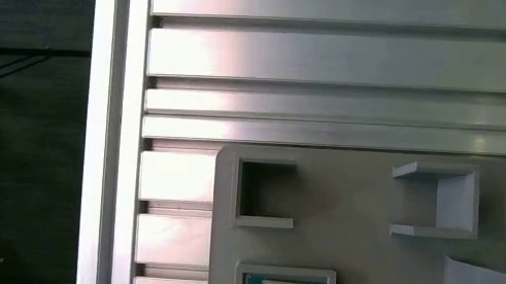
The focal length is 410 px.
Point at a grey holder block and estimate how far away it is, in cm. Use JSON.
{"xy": [438, 202], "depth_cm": 24.5}
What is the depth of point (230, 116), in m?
0.26
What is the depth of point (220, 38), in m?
0.26
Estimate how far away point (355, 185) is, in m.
0.25
